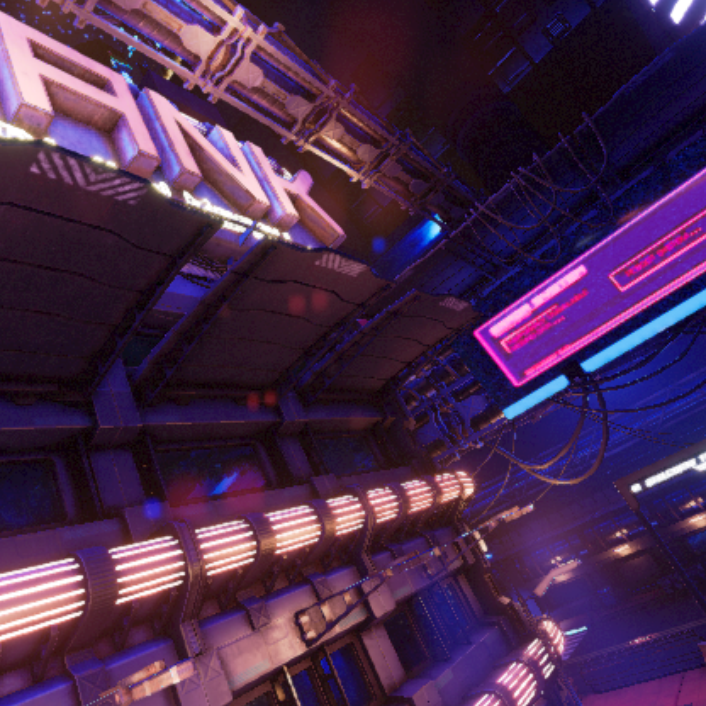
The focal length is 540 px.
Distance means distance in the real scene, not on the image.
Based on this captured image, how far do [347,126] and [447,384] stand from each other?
39.4 feet

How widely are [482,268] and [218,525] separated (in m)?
14.7

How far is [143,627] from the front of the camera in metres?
7.76

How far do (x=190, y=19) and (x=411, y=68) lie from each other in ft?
206

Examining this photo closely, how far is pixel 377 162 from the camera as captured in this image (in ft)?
86.7

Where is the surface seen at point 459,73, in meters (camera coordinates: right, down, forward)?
(12.79, -35.24, 71.39)

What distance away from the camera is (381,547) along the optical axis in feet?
44.0

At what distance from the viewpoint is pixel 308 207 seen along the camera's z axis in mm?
18560

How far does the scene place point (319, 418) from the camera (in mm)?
14471

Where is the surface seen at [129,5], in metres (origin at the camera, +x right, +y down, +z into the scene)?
(-6.36, -9.80, 14.71)

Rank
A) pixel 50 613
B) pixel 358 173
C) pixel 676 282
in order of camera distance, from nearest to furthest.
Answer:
1. pixel 50 613
2. pixel 676 282
3. pixel 358 173

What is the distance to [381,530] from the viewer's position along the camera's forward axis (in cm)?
1311

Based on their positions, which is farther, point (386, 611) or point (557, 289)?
point (557, 289)

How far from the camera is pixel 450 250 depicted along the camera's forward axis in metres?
18.5

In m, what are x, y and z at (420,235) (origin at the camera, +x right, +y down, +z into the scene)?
(7.20, -13.51, 64.06)

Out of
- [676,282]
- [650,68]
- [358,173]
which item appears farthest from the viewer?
[358,173]

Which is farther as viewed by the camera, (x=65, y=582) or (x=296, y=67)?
(x=296, y=67)

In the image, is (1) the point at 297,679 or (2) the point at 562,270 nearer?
(1) the point at 297,679

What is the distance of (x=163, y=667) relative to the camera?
182 inches

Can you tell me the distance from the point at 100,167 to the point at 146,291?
8.32ft

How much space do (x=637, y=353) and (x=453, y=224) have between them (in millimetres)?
16081

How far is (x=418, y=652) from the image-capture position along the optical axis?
13.1 metres

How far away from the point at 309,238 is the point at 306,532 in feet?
36.4
